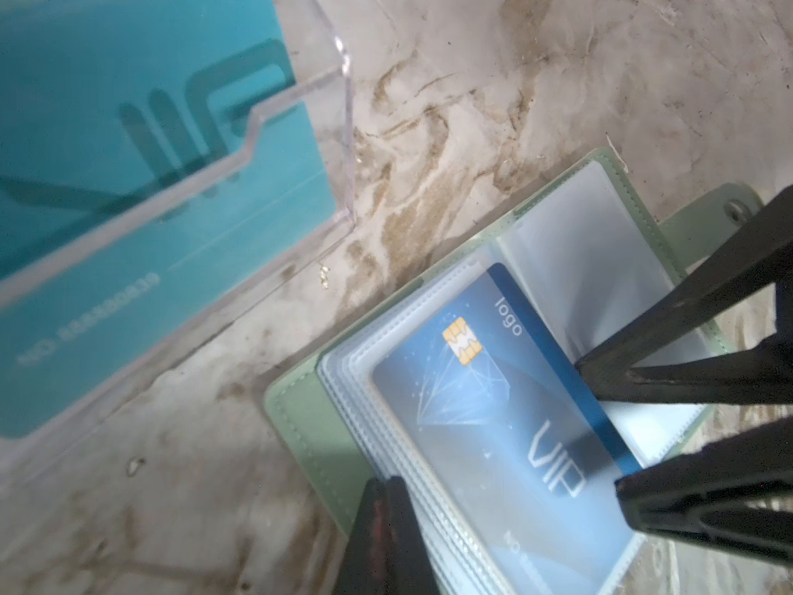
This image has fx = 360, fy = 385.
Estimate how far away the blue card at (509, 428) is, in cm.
9.6
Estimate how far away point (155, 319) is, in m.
0.082
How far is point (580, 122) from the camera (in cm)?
16.0
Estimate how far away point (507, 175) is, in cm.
14.0
